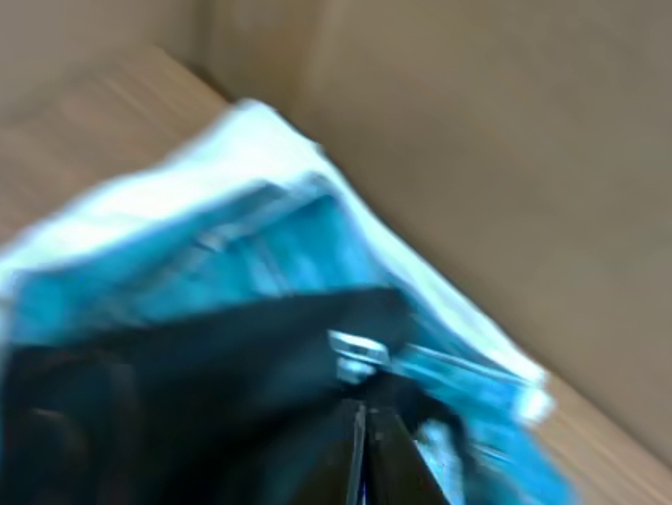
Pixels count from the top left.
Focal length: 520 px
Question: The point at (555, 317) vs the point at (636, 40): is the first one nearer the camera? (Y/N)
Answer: N

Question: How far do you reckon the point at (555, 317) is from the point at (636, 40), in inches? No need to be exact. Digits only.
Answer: 7

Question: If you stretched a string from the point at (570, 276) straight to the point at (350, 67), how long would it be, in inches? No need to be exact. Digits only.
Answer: 7

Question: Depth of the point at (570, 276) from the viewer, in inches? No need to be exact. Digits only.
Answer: 11

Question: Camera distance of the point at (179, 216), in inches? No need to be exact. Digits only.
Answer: 11

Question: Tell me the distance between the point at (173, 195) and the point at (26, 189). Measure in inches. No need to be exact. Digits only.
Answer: 3

